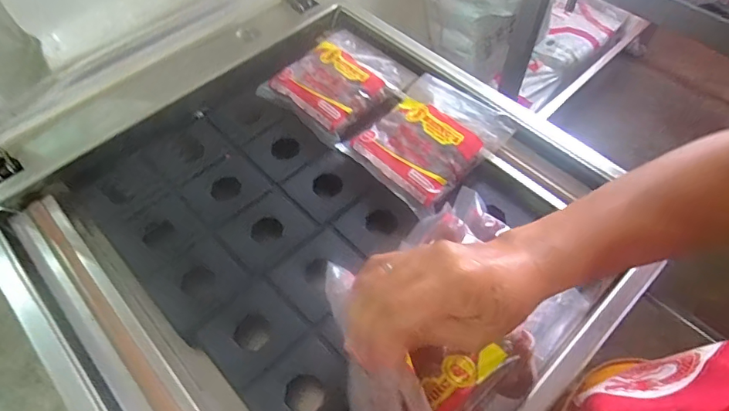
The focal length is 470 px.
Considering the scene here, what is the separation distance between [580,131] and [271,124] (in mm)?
1563

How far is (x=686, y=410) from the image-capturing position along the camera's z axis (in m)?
0.220

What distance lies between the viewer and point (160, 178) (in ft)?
1.901

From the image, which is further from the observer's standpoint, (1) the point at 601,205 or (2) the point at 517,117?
(2) the point at 517,117

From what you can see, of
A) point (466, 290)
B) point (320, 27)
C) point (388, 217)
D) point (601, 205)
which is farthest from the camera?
point (320, 27)

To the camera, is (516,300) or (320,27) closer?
(516,300)

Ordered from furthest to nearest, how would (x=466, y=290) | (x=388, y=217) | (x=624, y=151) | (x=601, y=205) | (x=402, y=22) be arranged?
(x=624, y=151)
(x=402, y=22)
(x=388, y=217)
(x=601, y=205)
(x=466, y=290)

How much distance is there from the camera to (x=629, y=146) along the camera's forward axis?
6.056 ft

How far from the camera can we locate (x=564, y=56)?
1697mm

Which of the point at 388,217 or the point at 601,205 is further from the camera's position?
the point at 388,217

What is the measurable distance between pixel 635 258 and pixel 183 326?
0.411 meters

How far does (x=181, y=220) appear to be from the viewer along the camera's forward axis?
0.547 m

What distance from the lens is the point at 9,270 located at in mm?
476

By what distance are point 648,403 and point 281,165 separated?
1.486 feet

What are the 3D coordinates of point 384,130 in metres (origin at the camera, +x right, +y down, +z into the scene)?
(0.024, -0.092, 0.573)

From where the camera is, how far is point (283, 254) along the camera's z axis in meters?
0.524

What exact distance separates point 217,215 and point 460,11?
1.151 meters

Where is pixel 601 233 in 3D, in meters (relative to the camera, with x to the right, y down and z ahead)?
(0.151, 0.018, 0.299)

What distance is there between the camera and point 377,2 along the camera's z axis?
4.913 feet

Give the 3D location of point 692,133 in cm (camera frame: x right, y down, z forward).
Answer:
(123.8, -27.3, 177.5)

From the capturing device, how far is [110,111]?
23.55 inches

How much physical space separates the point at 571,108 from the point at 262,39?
144.1cm

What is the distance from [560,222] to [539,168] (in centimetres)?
26.8
